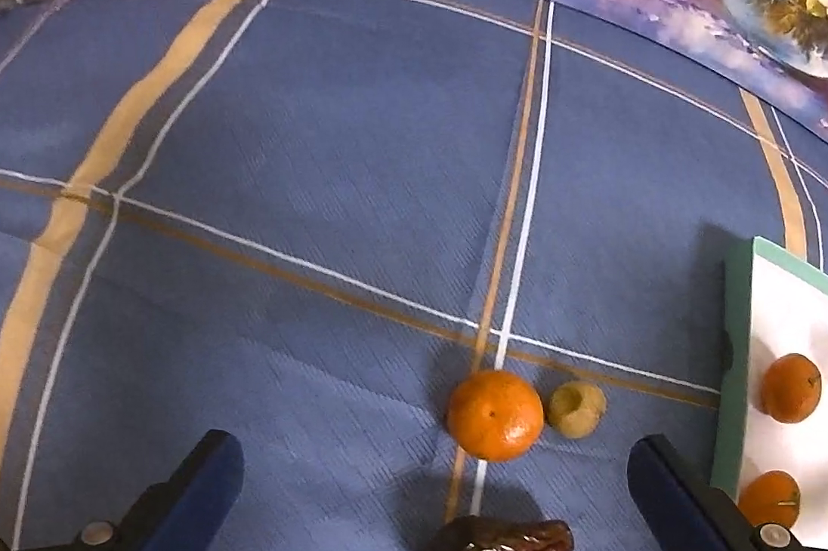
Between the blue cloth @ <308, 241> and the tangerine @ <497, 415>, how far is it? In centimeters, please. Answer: Approx. 11.1 cm
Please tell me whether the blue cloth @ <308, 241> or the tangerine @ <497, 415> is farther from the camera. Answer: The blue cloth
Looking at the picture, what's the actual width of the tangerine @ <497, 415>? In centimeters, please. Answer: Approx. 3.5 cm
